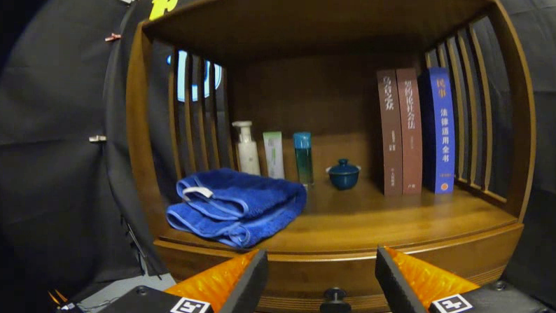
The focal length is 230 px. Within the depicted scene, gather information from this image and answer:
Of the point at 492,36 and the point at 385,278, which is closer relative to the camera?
the point at 385,278

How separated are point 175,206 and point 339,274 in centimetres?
25.5

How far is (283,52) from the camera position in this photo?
1.615ft

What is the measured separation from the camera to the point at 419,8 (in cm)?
22.4

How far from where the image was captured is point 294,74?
539mm

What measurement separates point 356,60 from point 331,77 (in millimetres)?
82

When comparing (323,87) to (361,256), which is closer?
(361,256)

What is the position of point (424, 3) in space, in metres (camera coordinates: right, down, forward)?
(0.192, -0.261, 0.204)

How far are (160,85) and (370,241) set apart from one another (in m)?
1.096

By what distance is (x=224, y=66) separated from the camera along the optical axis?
0.545 m

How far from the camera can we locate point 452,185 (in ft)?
1.069

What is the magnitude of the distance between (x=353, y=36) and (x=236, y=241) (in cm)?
45.7

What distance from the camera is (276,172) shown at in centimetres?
50.0

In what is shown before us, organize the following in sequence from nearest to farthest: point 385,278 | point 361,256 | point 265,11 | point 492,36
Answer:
point 385,278
point 361,256
point 265,11
point 492,36

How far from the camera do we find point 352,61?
49.8 centimetres

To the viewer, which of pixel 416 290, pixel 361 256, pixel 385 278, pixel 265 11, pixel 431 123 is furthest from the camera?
pixel 431 123

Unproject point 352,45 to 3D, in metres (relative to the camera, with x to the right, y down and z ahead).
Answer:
(0.154, -0.288, 0.436)

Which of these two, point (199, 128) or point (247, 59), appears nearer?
point (199, 128)

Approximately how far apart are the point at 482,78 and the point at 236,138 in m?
0.563

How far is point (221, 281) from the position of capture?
10.2cm

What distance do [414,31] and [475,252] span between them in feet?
1.457

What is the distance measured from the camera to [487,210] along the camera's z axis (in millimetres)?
219

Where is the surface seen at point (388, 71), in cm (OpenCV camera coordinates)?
(18.9, -17.7, 34.5)
